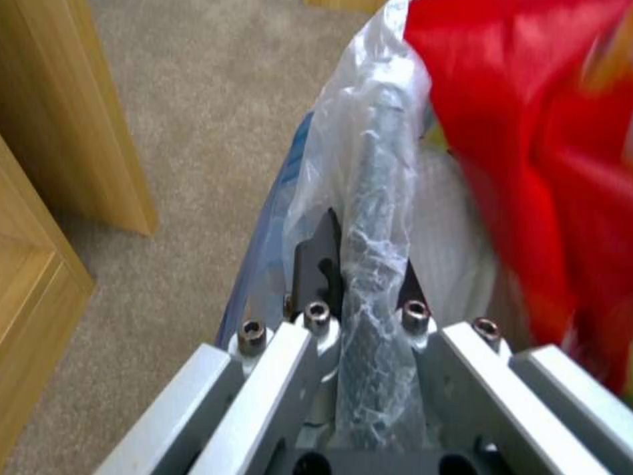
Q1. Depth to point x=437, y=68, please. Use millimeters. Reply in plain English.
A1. Somewhere near 109mm.

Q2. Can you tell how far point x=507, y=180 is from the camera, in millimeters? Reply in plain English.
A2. About 115mm from the camera.

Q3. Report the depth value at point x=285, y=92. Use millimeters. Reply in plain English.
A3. Its depth is about 737mm.

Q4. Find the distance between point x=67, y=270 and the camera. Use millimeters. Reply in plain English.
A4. That's 423mm.

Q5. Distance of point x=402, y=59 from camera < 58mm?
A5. no

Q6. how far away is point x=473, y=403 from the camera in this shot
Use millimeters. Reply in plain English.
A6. Approximately 73mm.

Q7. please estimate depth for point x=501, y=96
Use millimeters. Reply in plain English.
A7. 101mm, roughly.

